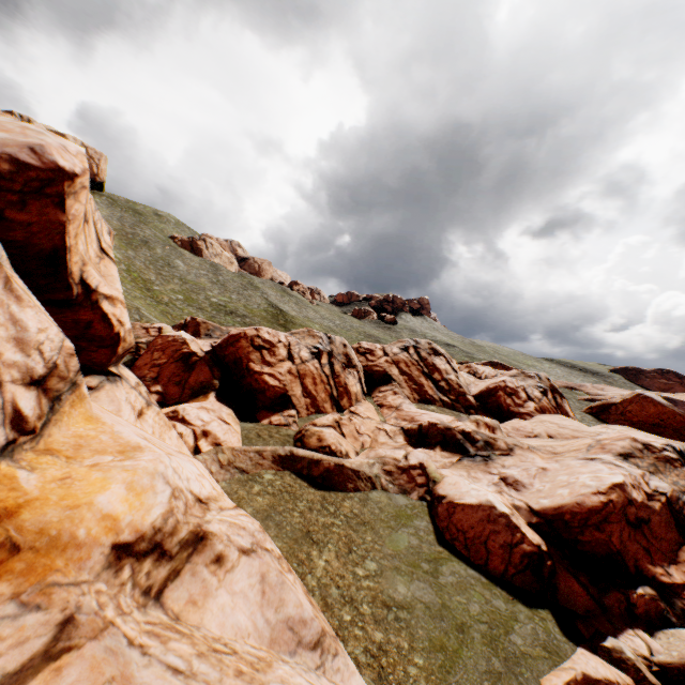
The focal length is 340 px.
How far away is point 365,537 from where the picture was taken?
16.8 meters

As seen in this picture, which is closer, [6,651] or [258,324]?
[6,651]

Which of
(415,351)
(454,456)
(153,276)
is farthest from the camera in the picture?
(153,276)

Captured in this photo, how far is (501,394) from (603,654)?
97.7ft

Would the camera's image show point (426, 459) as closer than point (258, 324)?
Yes

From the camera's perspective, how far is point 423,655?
11875 millimetres

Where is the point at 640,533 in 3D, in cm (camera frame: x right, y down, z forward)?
(1452, 931, 1669)

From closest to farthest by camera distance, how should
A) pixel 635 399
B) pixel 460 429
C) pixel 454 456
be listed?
pixel 454 456 → pixel 460 429 → pixel 635 399

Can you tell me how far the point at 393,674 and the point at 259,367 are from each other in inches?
829

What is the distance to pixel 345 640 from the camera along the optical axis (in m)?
11.9

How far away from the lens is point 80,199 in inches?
454

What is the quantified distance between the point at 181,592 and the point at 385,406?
28.6 metres

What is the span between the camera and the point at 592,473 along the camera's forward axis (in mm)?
18906

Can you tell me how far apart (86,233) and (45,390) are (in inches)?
299

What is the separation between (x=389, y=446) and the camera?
26422 millimetres

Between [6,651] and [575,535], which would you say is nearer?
[6,651]

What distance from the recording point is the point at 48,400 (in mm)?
8961

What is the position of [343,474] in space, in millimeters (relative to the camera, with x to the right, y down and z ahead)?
(32, 7936, 20562)

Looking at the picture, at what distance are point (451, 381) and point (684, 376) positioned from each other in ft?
245

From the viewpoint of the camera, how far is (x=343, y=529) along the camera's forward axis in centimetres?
1706

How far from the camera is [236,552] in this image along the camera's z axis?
899 cm

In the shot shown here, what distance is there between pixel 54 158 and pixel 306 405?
2260 cm

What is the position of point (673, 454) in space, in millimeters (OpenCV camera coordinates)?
(20417, 6894, 21109)
